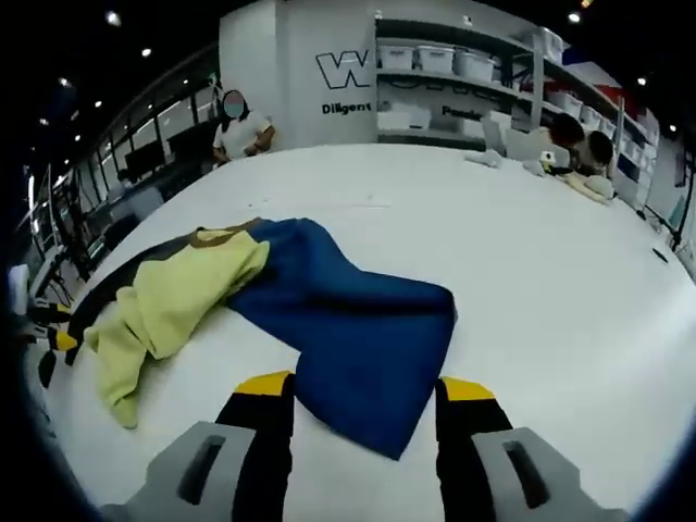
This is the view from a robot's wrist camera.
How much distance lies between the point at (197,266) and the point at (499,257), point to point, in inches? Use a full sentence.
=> The straight-line distance between the point at (197,266) and the point at (499,257) is 15.2 inches.
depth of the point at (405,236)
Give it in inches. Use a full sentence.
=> The camera is separated from the point at (405,236) by 11.2 inches.
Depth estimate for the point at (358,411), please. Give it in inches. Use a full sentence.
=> Looking through the camera, the point at (358,411) is about 5.0 inches away.
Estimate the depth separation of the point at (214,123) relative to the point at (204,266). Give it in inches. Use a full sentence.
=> Seen from the camera, the point at (214,123) lies further off than the point at (204,266) by about 55.4 inches.
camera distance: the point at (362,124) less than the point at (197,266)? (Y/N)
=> N
